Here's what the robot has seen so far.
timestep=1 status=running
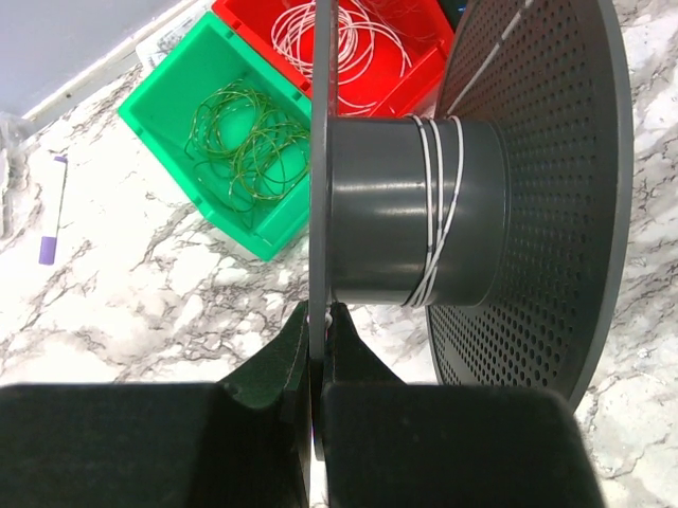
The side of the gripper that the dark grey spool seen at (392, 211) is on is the right.
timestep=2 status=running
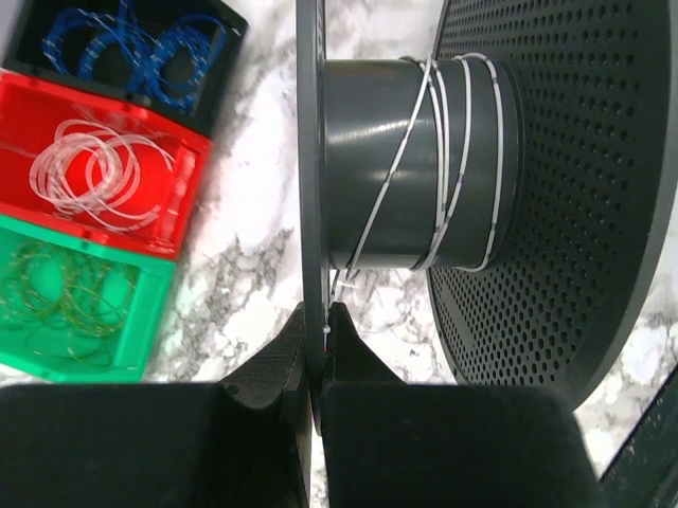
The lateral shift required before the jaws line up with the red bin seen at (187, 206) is 5.5 in left.
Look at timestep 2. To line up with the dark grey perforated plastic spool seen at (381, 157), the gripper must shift right.
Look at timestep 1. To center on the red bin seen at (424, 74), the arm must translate right.
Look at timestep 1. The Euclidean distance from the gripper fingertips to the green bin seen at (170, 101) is 12.5 in.
